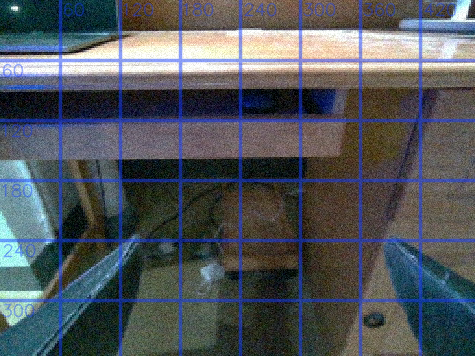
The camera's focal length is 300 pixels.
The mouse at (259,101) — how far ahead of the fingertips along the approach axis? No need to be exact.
Roughly 0.29 metres ahead of the tips.
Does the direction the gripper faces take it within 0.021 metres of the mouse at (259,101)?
No
